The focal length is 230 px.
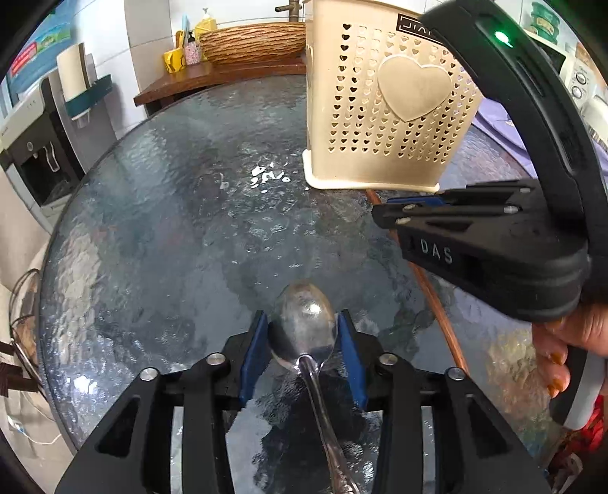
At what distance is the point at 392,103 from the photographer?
4.80 inches

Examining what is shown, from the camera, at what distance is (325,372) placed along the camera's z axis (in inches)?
4.54

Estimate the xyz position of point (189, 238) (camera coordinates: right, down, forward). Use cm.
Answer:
(-8.6, -1.2, 16.0)

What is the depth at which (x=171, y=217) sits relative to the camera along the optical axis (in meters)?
0.172

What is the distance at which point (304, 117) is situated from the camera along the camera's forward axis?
27.6 cm

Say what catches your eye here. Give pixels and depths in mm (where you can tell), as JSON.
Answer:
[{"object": "metal spoon", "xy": [304, 323], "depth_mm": 112}, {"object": "cream perforated utensil holder", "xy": [384, 114], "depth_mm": 132}, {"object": "round glass worktop", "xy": [160, 236]}]

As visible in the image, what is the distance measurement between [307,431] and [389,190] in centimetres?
19.3

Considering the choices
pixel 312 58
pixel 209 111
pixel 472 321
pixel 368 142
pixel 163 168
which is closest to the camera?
pixel 312 58

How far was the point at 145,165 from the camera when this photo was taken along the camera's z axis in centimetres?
21.7

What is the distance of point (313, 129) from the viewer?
0.483 ft

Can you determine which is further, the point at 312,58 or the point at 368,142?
the point at 368,142

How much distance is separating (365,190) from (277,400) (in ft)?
0.564

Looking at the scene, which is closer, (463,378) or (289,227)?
(463,378)

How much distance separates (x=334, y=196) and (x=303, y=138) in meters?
0.102

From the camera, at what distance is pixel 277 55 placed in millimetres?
515

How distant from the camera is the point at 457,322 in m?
0.130

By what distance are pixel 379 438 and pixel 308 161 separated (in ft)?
0.709

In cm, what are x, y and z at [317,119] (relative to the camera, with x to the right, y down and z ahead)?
(0.9, -9.1, 13.8)
